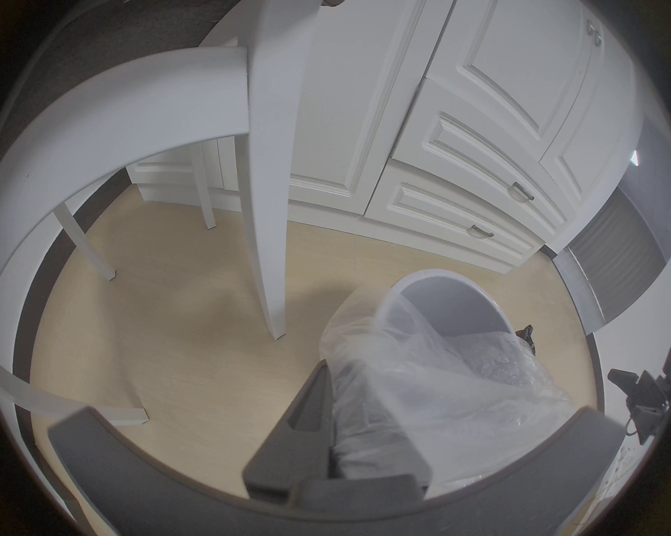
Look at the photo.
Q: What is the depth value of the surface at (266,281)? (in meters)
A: 0.164 m
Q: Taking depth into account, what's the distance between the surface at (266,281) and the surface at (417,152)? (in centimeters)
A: 39.1 cm
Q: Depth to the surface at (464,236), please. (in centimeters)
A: 51.7 cm
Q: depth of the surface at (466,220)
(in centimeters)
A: 46.7 cm
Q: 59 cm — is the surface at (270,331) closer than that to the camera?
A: yes
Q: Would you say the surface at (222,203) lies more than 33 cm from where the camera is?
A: yes
